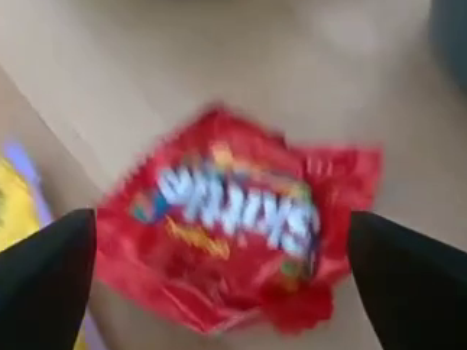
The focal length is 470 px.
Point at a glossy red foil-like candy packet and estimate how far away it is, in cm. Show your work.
Location: (224, 217)
Endpoints: (201, 331), (257, 124)
Span in the image = √((257 − 201)² + (331 − 124)²) = 214 px
Actual span ≈ 6.0 cm
Distance = focal length × actual span / span in the image = 470 × 6.0 / 214 = 13.2 cm
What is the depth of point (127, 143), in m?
0.166
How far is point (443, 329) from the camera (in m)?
0.074
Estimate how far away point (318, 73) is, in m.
0.160
